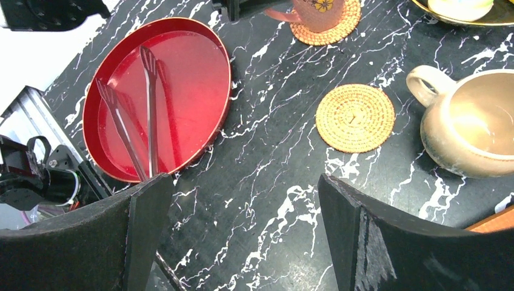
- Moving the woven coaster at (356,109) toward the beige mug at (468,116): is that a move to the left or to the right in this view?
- Right.
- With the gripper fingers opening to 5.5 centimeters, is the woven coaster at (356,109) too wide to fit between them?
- Yes.
